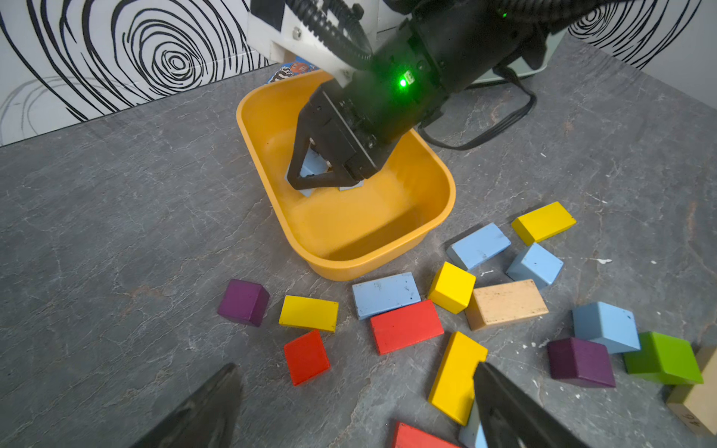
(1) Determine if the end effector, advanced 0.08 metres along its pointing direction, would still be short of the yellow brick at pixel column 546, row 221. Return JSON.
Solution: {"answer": true}
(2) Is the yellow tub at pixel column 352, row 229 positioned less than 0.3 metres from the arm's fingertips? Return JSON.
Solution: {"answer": true}
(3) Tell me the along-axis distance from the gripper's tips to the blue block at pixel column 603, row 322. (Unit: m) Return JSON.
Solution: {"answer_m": 0.093}
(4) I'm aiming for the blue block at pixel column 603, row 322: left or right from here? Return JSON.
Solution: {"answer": "right"}
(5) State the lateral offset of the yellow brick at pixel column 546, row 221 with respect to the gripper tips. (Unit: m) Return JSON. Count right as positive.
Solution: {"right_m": 0.212}
